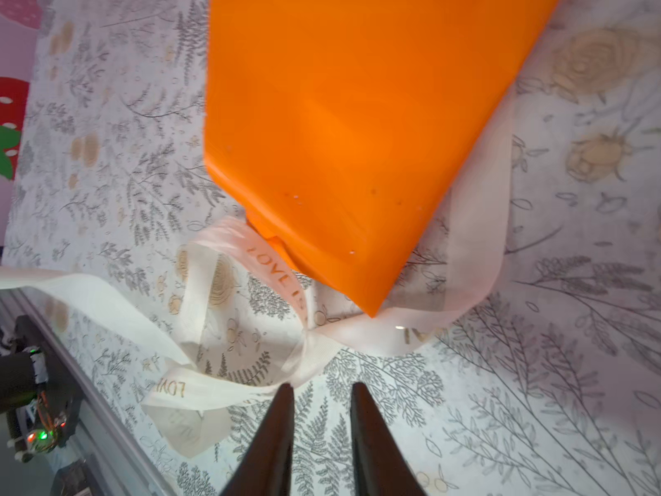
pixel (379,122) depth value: 0.121 m
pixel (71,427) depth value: 0.318 m
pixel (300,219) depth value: 0.127 m
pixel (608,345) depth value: 0.120 m
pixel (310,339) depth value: 0.171 m
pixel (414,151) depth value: 0.121 m
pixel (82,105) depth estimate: 0.340 m
